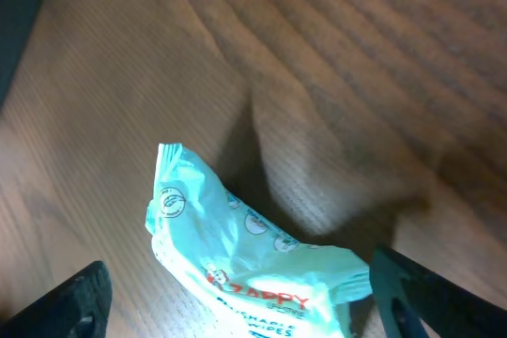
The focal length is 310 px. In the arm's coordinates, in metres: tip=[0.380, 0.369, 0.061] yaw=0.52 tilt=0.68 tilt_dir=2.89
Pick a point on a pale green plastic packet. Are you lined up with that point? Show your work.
Pale green plastic packet: at (277, 284)
Where the gripper would land, going straight down: (277, 251)
Gap right in the image ≈ 0.004 m
Gap up in the image ≈ -0.009 m
Image right, in the arm's axes = (cos(yaw), sin(yaw)) = (cos(0.52), sin(0.52)) = (0.868, 0.497)
Image up, in the arm's axes = (-sin(yaw), cos(yaw)) = (-0.497, 0.868)
Move = gap right * image right + gap up * image up = 0.004 * (0.868, 0.497) + (-0.009) * (-0.497, 0.868) = (0.008, -0.006) m
Goal = tip + move = (0.380, 0.369) + (0.008, -0.006) = (0.388, 0.363) m
Length of the move = sqrt(0.008^2 + (-0.006)^2) = 0.010 m
Lined up (within 0.02 m)? 0.010 < 0.02, so yes
